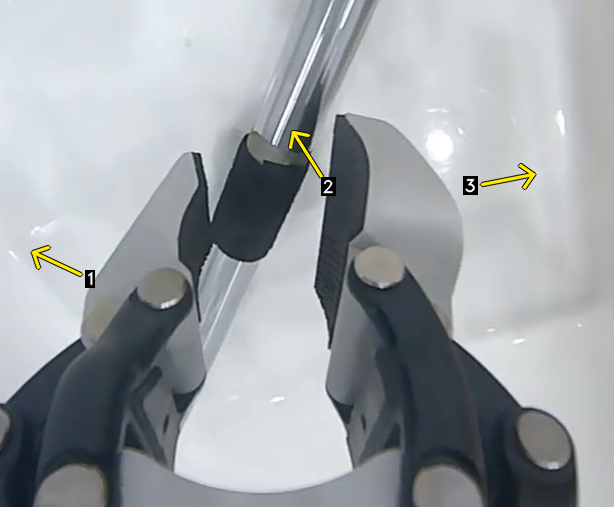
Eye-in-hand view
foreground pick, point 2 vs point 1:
point 2
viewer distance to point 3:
6 inches
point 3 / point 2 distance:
3 inches
